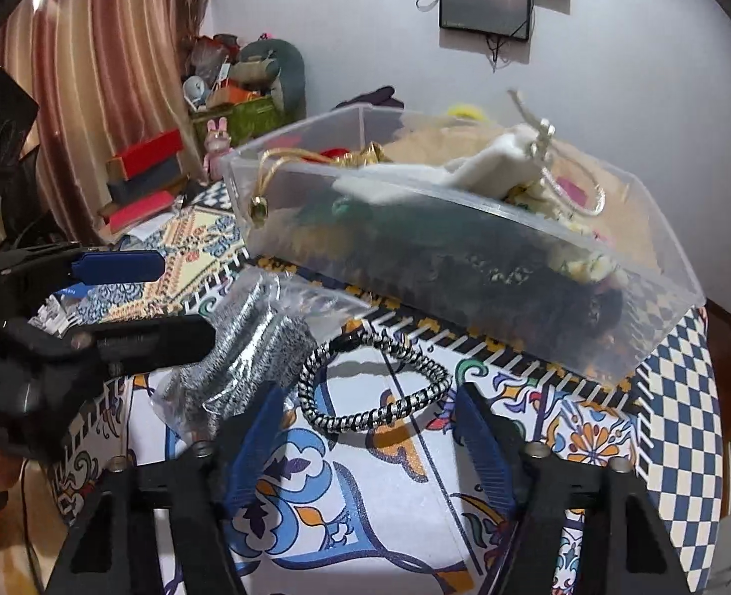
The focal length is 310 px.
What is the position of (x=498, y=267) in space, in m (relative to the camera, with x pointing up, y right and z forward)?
(0.013, 0.055, 0.120)

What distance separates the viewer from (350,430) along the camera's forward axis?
11.4 centimetres

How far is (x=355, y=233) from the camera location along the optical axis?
5.94 inches

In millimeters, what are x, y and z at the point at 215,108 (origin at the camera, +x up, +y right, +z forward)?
(974, -762, 1230)

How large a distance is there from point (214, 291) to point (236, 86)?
1.740 metres

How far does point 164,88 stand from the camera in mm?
1139

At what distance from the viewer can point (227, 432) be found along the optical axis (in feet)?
0.263

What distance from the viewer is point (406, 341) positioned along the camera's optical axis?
154 mm

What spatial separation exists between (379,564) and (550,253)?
13.1cm

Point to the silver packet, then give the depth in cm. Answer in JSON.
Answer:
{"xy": [244, 350], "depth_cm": 11.9}

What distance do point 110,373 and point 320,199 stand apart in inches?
4.63

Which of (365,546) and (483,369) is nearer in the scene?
(365,546)

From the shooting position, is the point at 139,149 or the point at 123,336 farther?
the point at 139,149

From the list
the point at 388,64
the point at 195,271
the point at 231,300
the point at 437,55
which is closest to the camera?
the point at 231,300

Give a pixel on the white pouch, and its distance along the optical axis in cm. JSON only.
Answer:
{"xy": [496, 166], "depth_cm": 11.0}

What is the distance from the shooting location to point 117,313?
0.182 meters

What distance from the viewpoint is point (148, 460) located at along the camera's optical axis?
10.7 centimetres

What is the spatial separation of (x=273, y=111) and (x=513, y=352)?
1731 millimetres

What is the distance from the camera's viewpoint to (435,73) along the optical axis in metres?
1.173

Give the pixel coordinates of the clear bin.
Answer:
[475, 259]
